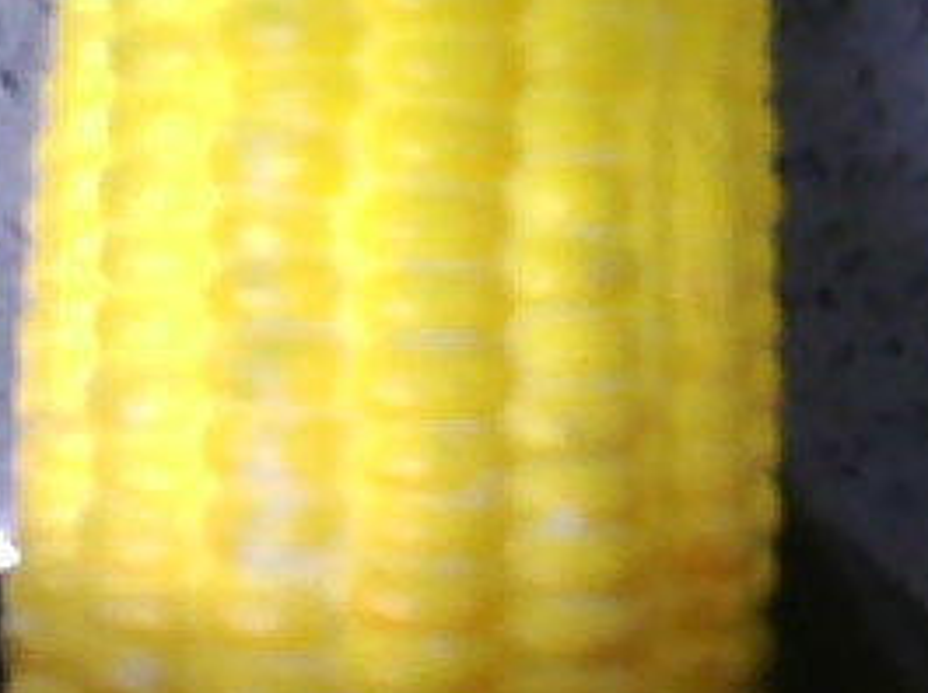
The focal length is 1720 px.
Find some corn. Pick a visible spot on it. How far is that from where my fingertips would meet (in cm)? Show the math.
Where the fingertips would meet: pixel (397, 670), depth ≈ 11.7 cm
Corn: pixel (400, 449), depth ≈ 8.8 cm
Forward = object depth - fingertip depth = 8.8 - 11.7 = -2.9 cm
Right of the fingertips ≈ -0.1 cm
Down from the fingertips ≈ -1.9 cm
Straight-line distance = √(forward² + right² + down²) = √((-2.9)² + (-0.1)² + (-1.9)²) = 3.5 cm
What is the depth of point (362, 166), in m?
0.089
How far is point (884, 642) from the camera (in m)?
0.088
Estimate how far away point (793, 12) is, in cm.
13.4
